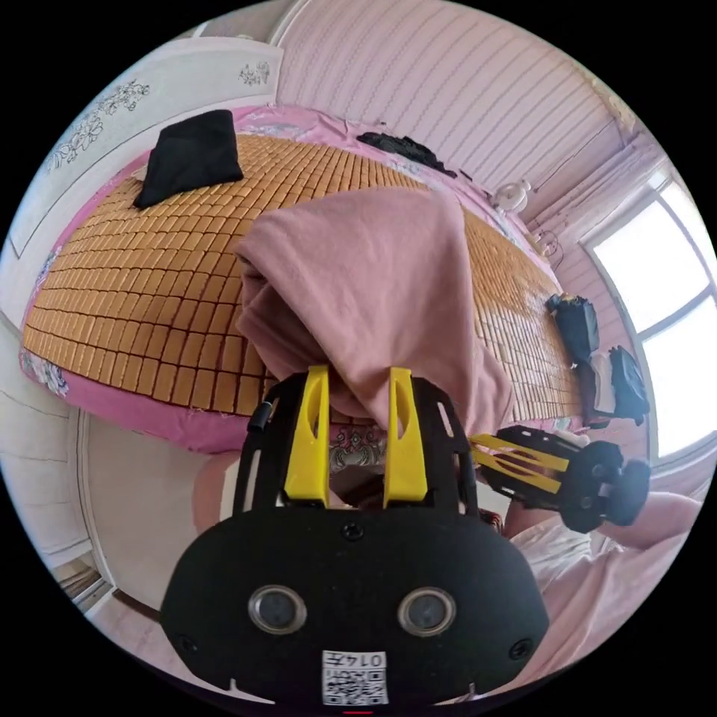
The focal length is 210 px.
Tell me which of pixel (473, 209) and pixel (495, 328) sits nearer to the lens.
[1] pixel (495, 328)
[2] pixel (473, 209)
1
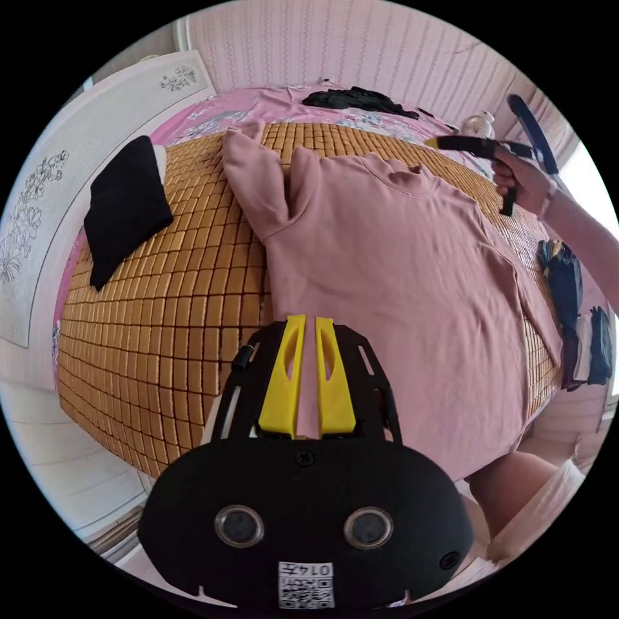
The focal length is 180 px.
Tell me which of pixel (213, 233) and pixel (307, 397) sits nearer to the lens.
[1] pixel (307, 397)
[2] pixel (213, 233)
1
